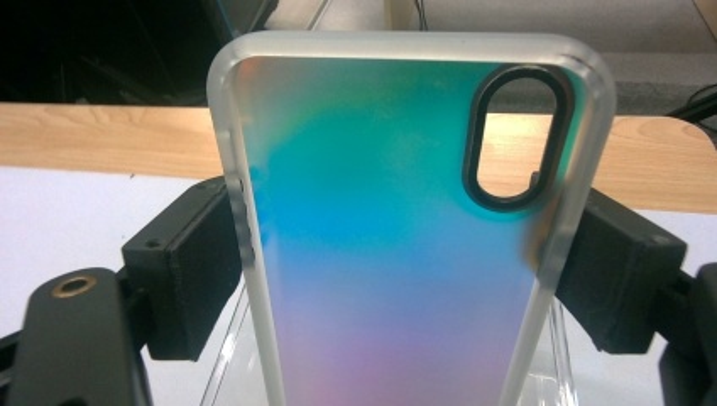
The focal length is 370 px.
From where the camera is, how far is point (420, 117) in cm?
6.9

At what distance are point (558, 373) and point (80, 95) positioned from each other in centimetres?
155.3

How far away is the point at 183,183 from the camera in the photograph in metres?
0.264

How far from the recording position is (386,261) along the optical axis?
8.4 cm

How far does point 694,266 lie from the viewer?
18.6cm

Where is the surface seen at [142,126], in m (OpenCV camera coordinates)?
(-0.206, -0.073, 0.350)

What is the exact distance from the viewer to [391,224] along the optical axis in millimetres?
80

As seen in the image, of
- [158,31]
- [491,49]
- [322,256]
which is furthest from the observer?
[158,31]

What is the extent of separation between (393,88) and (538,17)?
1983 millimetres

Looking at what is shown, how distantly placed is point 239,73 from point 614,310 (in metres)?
0.085

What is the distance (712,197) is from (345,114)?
27.5 cm

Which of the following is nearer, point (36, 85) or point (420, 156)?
point (420, 156)

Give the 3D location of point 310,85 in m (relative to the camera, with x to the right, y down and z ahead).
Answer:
(-0.009, -0.022, 0.067)

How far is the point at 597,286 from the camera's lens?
0.246 feet

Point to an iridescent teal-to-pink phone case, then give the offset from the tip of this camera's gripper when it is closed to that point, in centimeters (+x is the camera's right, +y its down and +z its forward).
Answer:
(381, 235), offset (-0.4, 0.1, -3.1)

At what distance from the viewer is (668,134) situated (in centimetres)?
26.3

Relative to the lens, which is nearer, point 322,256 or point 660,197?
point 322,256

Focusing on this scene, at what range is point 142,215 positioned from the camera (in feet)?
0.822
